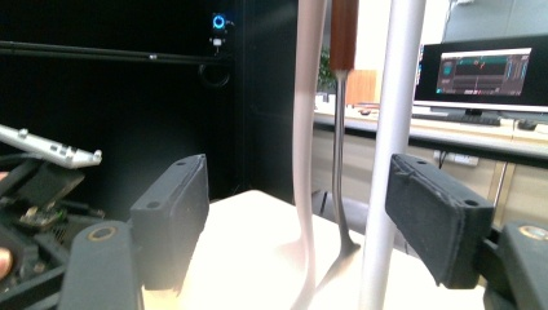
- Figure out whether the point at x=393, y=106 or the point at x=140, y=131 is nearer the camera. Format: JSON
- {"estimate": "point at x=393, y=106"}
- I need to know: is the point at x=123, y=72 over 70 cm from the camera? Format: JSON
- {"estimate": true}
- What depth would a depth sensor at the camera report for the point at x=163, y=226, in centimeters? Format: JSON
- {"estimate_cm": 6.7}
- Is the point at x=92, y=184 nearer to the point the photo was taken from than the point at x=23, y=87? Format: JSON
- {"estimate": false}
- Tell me the distance from the camera to the point at x=530, y=92. Answer in centimeters. Format: JSON
- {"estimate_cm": 125.7}
- What is the Euclidean distance between the point at x=530, y=92 and the point at x=163, y=226, in centimeters? Format: JSON
- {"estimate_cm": 170.9}
- Now find how far the point at x=92, y=184 is from the point at x=123, y=72. Answer in centimeters. Format: JSON
- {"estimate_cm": 48.0}
